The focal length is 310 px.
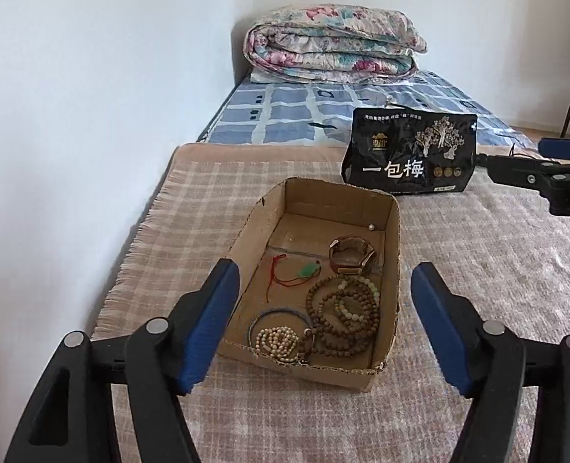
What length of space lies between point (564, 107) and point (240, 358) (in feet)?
8.59

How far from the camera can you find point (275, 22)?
933mm

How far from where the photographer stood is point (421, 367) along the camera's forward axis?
0.900 feet

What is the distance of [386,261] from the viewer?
0.36m

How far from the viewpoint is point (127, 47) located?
1.186 feet

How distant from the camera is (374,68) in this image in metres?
1.07

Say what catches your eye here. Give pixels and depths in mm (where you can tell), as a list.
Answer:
- black snack bag (413,161): 467 mm
- folded floral quilt (336,44): 1017 mm
- red cord (309,270)
- blue bangle (279,313)
- pale bead bracelet (276,340)
- open cardboard box (391,231)

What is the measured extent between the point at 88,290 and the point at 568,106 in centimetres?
278.5

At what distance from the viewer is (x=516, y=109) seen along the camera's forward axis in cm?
154.1

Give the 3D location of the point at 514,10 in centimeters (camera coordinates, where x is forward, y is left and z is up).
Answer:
(109.5, -137.7, 130.1)

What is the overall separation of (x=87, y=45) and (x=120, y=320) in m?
0.33

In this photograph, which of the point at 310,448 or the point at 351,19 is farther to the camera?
the point at 351,19

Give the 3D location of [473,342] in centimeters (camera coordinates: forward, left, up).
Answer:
(6.5, -4.7, -3.1)

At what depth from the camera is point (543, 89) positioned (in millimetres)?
1397

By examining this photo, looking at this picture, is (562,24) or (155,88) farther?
(562,24)

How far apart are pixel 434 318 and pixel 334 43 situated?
120.2cm

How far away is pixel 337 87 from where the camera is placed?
1.07 meters

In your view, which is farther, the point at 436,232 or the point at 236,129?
the point at 236,129
